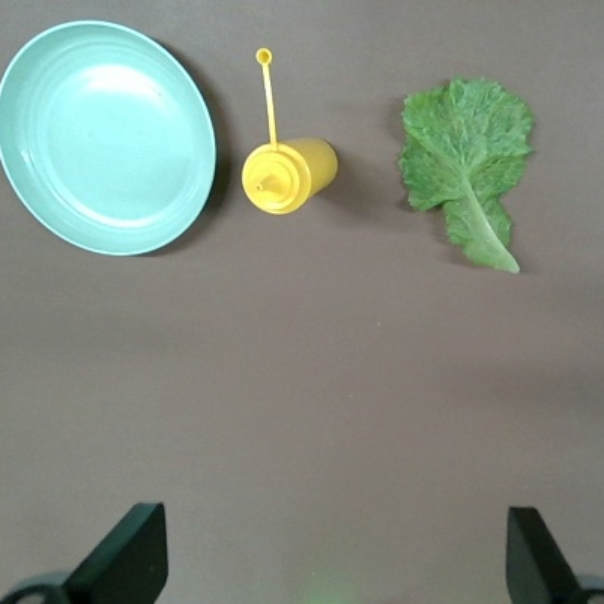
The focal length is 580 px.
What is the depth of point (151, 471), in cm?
63.6
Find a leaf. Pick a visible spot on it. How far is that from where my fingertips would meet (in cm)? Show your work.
Where the fingertips would meet: pixel (342, 520), depth: about 16.4 cm
Leaf: pixel (468, 164), depth: about 49.5 cm
Forward = object depth - fingertip depth = 49.5 - 16.4 = 33.1 cm
Right of the fingertips: about 8.5 cm
Down from the fingertips: about -18.3 cm
Distance = sqrt(forward^2 + right^2 + down^2) = sqrt(33.1^2 + 8.5^2 + (-18.3)^2) = 38.8 cm
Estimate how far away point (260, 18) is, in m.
0.49
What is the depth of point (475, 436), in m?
0.60
